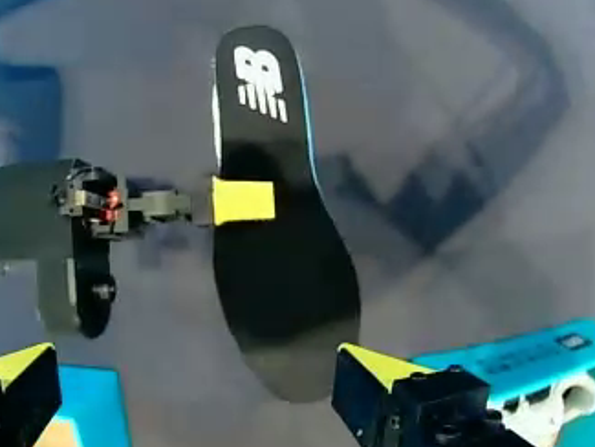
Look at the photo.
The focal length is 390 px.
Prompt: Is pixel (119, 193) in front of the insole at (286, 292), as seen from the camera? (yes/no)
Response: yes

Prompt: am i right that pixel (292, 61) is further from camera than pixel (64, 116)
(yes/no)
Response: no

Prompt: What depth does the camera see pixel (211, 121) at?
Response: 0.462 metres

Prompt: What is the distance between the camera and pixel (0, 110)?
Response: 0.433 metres

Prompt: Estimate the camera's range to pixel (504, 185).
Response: 0.500 metres

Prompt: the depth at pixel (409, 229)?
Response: 0.491 metres

